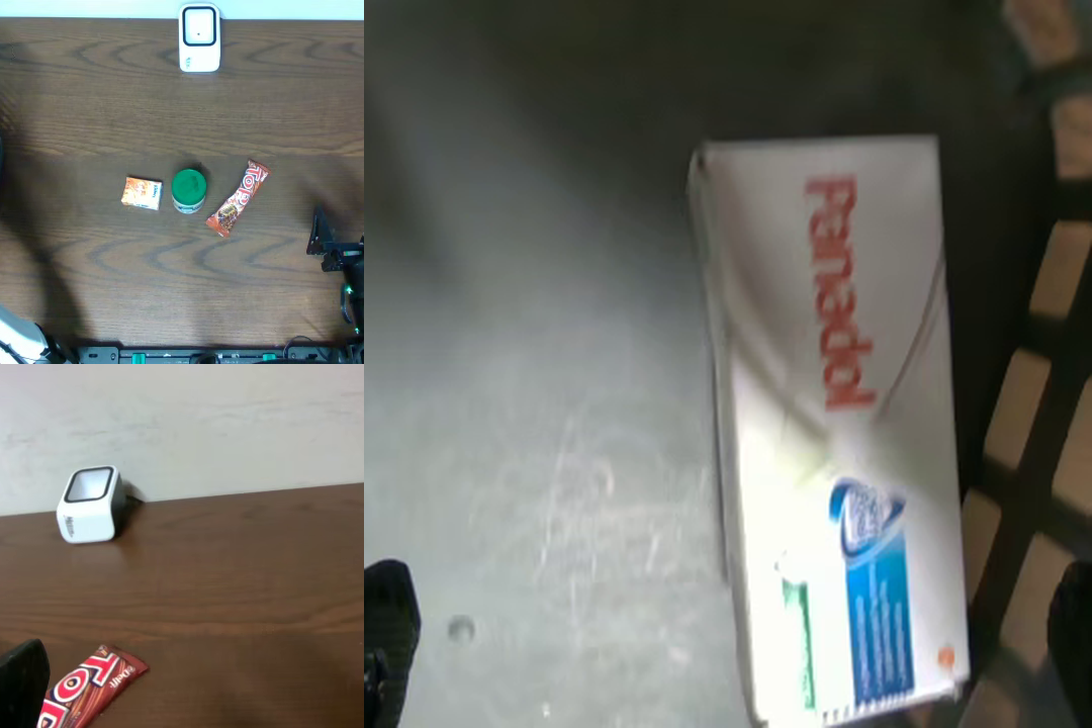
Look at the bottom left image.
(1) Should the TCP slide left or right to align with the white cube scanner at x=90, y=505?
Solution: left
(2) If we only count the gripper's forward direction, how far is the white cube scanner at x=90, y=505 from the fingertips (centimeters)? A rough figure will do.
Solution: approx. 38 cm
